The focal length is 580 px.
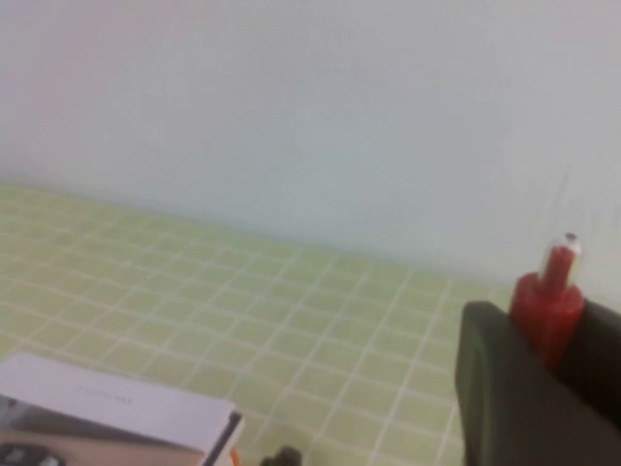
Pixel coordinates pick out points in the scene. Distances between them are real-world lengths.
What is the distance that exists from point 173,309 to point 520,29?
0.446 metres

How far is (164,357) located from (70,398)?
13.2cm

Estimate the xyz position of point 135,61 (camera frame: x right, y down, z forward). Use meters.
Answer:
(-0.208, -0.222, 0.735)

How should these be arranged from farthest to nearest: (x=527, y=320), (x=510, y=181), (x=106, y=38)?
(x=106, y=38)
(x=510, y=181)
(x=527, y=320)

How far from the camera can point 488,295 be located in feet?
2.127

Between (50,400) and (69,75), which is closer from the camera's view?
(50,400)

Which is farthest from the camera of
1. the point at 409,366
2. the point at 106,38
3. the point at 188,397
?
the point at 106,38

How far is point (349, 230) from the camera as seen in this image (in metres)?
0.723

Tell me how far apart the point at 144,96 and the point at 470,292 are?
470mm

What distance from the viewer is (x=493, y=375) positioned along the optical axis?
0.288 ft

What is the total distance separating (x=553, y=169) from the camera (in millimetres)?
588

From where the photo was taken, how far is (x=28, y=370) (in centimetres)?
48.0

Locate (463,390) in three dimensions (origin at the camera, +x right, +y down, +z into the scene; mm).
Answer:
(32, 30, 116)

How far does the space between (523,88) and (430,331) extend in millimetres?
254

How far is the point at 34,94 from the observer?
2.739 feet

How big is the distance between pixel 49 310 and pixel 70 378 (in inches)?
8.18

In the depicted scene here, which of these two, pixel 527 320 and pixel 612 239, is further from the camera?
pixel 612 239

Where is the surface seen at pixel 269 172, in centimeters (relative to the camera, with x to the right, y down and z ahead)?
(-4.2, -8.4, 73.1)

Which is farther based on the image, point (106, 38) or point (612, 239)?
point (106, 38)

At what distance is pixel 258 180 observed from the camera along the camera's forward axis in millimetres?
743

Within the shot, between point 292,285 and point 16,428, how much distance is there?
0.326 m

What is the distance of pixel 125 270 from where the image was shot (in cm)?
71.5

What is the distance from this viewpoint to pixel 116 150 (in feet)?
2.693
